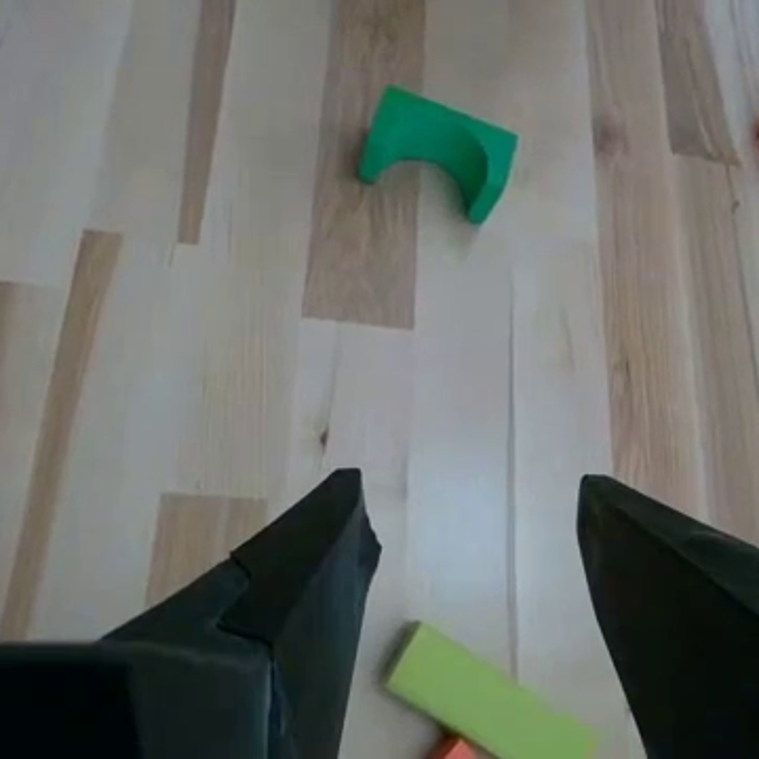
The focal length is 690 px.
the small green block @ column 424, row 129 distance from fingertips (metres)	0.221
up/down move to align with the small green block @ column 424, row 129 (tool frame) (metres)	0.055 up
